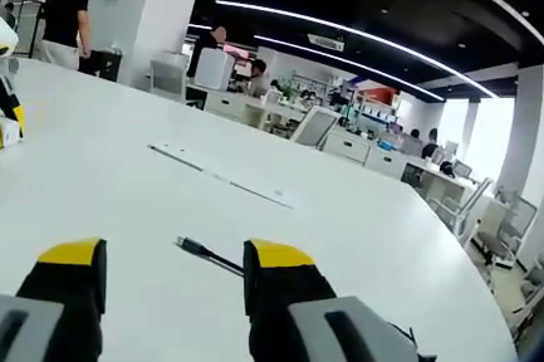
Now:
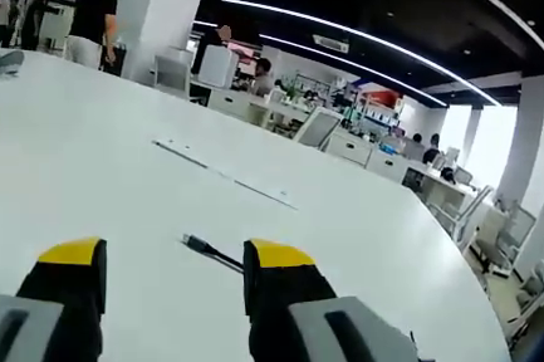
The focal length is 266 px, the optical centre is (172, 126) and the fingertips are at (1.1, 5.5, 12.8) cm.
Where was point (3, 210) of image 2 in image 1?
[2, 216]
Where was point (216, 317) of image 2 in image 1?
[211, 318]
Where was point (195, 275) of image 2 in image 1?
[192, 277]
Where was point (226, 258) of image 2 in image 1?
[222, 260]
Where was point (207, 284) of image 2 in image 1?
[204, 286]
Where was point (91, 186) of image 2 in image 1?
[87, 192]
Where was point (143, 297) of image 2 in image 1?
[138, 299]
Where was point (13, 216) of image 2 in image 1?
[12, 222]
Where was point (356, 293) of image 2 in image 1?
[355, 293]
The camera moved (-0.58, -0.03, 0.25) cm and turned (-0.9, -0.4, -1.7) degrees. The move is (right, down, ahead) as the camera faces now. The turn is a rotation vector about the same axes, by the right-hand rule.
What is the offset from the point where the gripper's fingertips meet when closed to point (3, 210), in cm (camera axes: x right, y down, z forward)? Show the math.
In image 1: (2, 216)
Lens distortion: too large to triangulate
Depth ≈ 20.5 cm
Right of the camera ≈ -16.0 cm
Down from the camera ≈ 7.9 cm
From the fingertips = (right, down, depth) - fingertips = (-16.0, 7.9, 20.5) - (1.1, 5.5, 12.8) = (-17.1, 2.4, 7.7) cm
Between the fingers? no
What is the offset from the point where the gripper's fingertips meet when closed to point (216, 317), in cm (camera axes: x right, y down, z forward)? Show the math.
In image 1: (211, 318)
Lens distortion: too large to triangulate
Depth ≈ 16.1 cm
Right of the camera ≈ 3.3 cm
Down from the camera ≈ 14.4 cm
From the fingertips = (right, down, depth) - fingertips = (3.3, 14.4, 16.1) - (1.1, 5.5, 12.8) = (2.2, 8.9, 3.3) cm
Between the fingers? no
